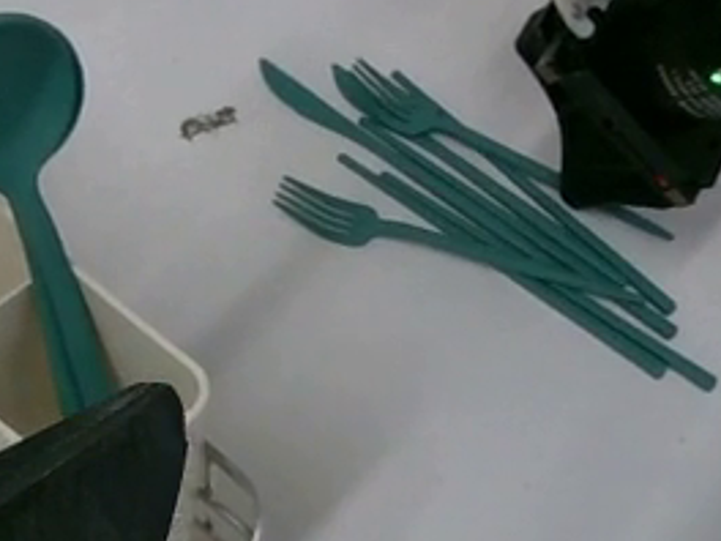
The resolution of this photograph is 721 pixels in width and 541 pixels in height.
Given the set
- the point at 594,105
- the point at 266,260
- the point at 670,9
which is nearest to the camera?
the point at 670,9

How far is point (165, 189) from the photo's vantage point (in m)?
0.528

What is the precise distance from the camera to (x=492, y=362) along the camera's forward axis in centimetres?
48.4

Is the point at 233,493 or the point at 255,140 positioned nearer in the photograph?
the point at 233,493

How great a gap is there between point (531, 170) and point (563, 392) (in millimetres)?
117

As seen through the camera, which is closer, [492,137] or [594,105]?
[594,105]

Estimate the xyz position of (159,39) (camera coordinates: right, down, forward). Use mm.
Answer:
(-100, -118, 570)

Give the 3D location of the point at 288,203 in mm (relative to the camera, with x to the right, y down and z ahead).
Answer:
(-33, -32, 522)

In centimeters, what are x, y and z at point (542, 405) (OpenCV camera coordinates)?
(8.2, 6.0, 47.4)

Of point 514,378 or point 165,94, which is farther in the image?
point 165,94

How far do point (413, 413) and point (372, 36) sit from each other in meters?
0.211

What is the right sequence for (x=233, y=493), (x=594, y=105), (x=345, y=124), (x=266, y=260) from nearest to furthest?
1. (x=594, y=105)
2. (x=233, y=493)
3. (x=266, y=260)
4. (x=345, y=124)

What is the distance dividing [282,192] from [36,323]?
217 mm

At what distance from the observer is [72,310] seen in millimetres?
311

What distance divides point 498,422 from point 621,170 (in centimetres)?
12.3

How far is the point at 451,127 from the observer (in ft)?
1.776

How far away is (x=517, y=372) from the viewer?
1.578 ft

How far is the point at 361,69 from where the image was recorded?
56.0 centimetres

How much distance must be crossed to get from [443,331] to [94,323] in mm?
209

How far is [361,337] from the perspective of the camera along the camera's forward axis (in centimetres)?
49.1

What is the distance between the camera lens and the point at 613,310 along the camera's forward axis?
0.494 metres

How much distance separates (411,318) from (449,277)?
28mm

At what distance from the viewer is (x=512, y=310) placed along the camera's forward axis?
0.496m
